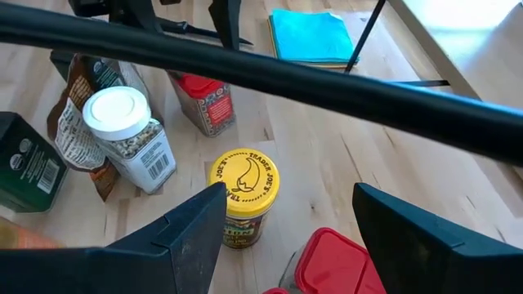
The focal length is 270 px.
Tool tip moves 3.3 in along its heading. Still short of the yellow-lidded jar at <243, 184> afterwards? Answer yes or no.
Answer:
No.
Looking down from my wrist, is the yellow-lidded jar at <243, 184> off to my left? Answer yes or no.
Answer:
Yes.
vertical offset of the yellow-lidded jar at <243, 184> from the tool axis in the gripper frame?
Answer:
1.1 in down.
